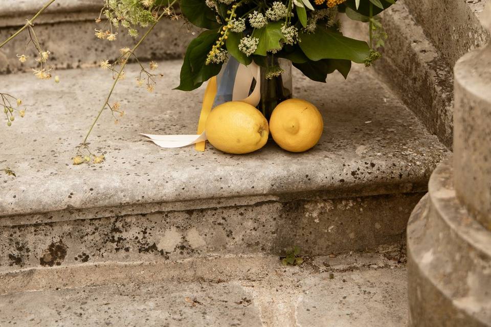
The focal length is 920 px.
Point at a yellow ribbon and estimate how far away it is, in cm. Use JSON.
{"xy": [206, 110], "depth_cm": 129.3}
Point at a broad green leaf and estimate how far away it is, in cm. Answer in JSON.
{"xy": [332, 46], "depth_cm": 115.9}
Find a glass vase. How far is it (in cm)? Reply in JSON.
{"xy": [274, 84], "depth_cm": 123.6}
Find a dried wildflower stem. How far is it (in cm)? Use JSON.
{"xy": [121, 71], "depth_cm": 121.9}
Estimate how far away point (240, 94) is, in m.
1.244
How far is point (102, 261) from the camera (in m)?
1.199
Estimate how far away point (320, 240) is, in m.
1.223
